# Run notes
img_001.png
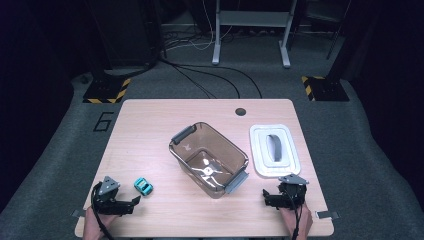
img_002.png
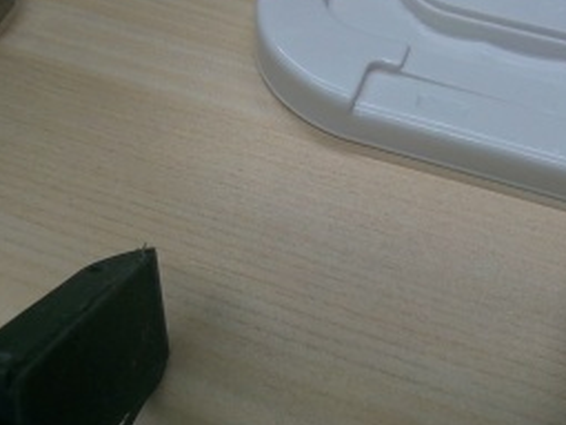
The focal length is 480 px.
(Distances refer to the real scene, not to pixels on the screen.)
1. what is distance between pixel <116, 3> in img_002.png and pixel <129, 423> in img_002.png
122 millimetres
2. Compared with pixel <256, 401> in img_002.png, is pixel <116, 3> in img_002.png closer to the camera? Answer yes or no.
no
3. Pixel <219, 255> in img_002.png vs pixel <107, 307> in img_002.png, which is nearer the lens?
pixel <107, 307> in img_002.png
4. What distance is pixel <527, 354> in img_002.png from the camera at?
89 millimetres
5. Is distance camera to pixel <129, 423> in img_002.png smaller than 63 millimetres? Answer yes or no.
no
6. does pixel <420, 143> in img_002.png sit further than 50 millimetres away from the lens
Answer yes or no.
yes
